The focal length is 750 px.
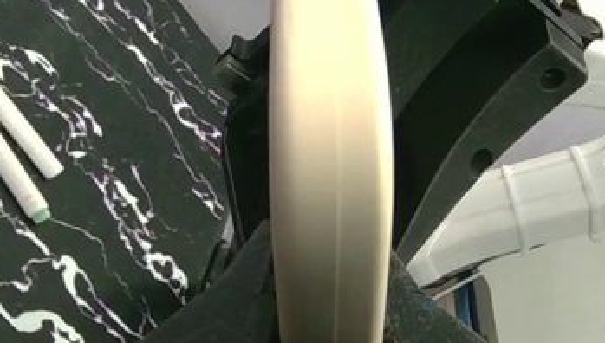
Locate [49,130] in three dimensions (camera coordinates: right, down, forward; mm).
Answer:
(-167, -27, 501)

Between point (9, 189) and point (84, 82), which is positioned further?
point (84, 82)

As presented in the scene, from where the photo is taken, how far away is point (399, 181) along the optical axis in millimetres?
232

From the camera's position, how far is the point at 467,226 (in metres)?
0.52

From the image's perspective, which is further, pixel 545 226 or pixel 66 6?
pixel 66 6

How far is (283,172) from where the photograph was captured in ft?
0.24

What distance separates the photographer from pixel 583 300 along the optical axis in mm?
2692

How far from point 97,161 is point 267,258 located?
0.44 metres

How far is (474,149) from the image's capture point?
226mm

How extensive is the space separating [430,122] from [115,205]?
0.34 meters

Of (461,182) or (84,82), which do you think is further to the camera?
(84,82)

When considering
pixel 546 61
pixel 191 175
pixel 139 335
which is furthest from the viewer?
pixel 191 175

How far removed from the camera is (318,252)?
0.07 metres

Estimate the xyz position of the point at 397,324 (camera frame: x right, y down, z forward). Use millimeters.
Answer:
(11, 18, 89)

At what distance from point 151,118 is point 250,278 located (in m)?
0.51

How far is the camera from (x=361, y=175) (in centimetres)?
7.3

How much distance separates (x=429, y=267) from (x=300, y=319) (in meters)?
0.47

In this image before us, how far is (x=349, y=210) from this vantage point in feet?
0.24

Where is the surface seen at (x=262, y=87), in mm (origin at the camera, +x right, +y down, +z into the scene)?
(-12, -27, 237)

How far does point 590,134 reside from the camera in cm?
77.7

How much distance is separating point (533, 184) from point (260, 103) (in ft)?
1.07

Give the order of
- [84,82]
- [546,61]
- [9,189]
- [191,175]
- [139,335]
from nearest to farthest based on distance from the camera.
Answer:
1. [546,61]
2. [9,189]
3. [139,335]
4. [84,82]
5. [191,175]
